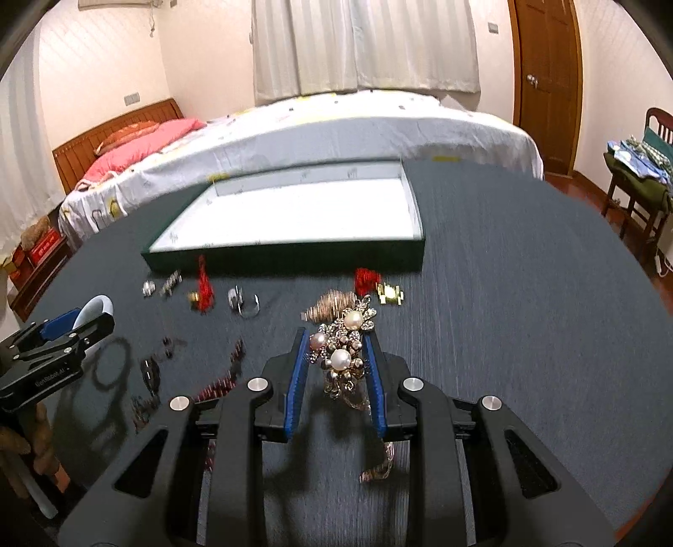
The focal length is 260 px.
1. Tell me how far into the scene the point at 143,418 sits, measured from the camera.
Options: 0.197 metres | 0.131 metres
0.131 metres
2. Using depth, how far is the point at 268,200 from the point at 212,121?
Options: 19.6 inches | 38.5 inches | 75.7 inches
75.7 inches
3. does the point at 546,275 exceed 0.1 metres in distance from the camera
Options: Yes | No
Yes
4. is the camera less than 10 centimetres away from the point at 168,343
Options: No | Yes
No
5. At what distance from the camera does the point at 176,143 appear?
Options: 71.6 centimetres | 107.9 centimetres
107.9 centimetres
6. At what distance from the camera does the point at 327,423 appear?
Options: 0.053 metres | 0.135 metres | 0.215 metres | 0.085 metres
0.135 metres
